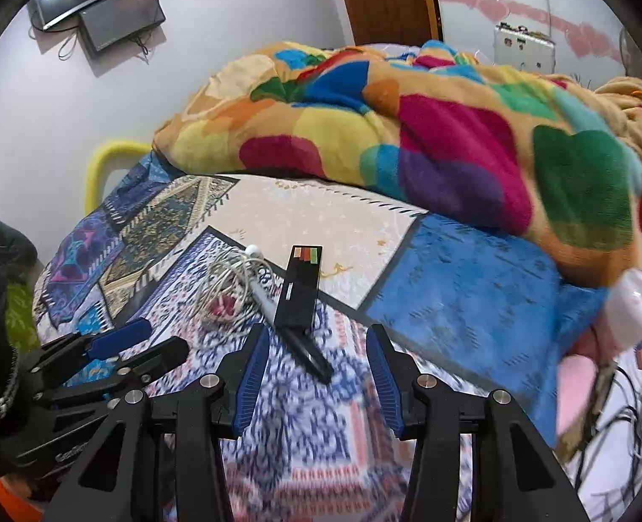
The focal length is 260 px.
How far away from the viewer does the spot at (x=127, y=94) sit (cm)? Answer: 76.3 centimetres from the camera.
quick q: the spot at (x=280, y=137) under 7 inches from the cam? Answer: No.
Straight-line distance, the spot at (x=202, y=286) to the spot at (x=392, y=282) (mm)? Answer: Roughly 165 millimetres.
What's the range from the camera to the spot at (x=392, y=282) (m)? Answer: 0.180 metres or so.
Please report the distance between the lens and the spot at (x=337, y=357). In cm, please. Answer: Its depth is about 15.7 centimetres.
